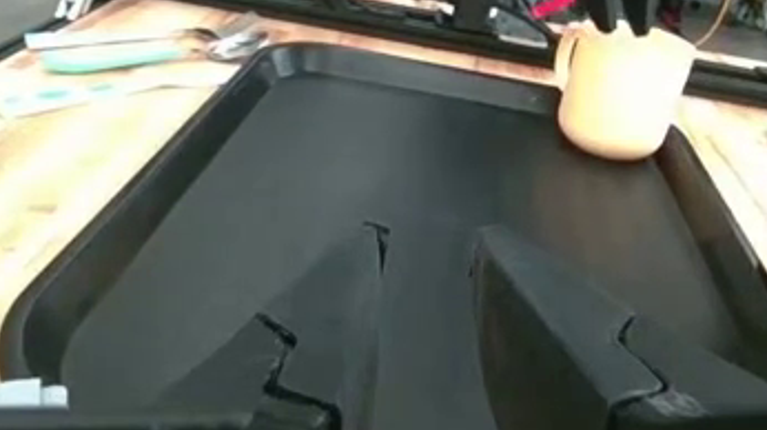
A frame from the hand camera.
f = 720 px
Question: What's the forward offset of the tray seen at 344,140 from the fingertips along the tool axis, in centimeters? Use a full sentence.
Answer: The approach-axis offset between the TCP and the tray seen at 344,140 is 39.6 cm.

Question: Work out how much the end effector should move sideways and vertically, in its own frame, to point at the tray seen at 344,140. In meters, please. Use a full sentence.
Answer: To line the gripper up with the tray seen at 344,140 in its own frame, it should move 0.033 m to the left and 0.129 m down.

